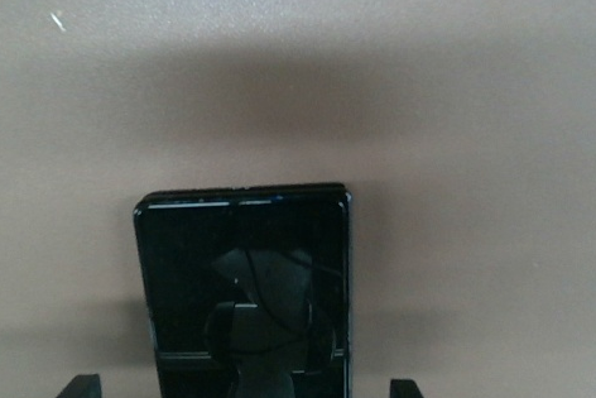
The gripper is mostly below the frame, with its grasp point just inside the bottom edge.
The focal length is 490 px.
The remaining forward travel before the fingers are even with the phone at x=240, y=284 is 0.5 cm.
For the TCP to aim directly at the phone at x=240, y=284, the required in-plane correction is 0.3 cm to the left and 3.5 cm up.
